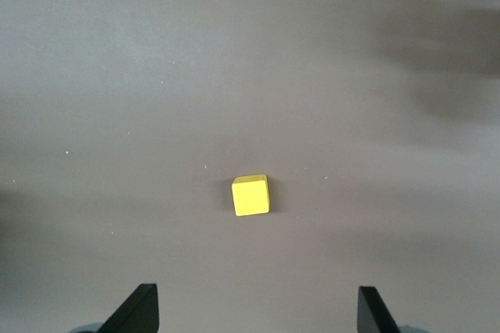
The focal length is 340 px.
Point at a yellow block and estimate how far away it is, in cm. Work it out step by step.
Position in the image: (251, 196)
Edge pixels: (248, 175), (253, 214)
Apparent size = sqrt((253 - 248)**2 + (214 - 175)**2) = 39 px
True size ~ 6.0 cm
Distance = focal length * true size / apparent size = 340 * 6.0 / 39 = 52.3 cm
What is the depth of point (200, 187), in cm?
54.9
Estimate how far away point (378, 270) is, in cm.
57.7
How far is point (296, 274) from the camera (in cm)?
58.0
